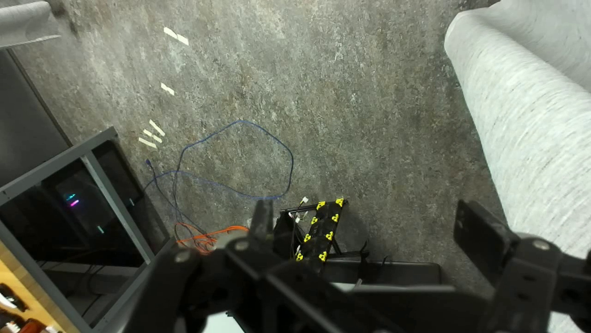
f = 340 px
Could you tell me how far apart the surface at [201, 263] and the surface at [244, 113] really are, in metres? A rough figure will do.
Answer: Approx. 1.55 metres
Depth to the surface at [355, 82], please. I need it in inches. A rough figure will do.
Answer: Approx. 54 inches
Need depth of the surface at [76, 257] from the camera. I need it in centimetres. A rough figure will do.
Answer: Approx. 234 centimetres
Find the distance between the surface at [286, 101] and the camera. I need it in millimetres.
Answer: Approx. 1519 millimetres
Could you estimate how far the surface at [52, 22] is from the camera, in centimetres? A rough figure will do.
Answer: Approx. 169 centimetres
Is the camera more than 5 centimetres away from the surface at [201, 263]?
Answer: Yes
